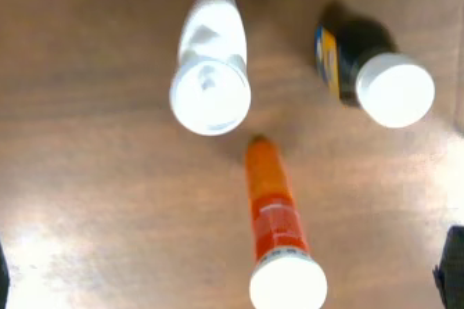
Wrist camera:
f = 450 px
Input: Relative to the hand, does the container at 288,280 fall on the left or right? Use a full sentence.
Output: Aligning the TCP with the container at 288,280 requires a shift to the right.
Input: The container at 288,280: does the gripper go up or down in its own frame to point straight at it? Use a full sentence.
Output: In the end effector's frame, the vertical direction toward the container at 288,280 is down.
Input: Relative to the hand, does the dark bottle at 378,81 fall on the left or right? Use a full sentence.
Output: Aligning the TCP with the dark bottle at 378,81 requires a shift to the right.
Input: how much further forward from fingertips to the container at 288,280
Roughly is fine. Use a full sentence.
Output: Ignoring sideways offset, the container at 288,280 is ahead of the fingertips along the tool axis by 7 centimetres.
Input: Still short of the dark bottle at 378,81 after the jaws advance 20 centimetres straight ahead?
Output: no
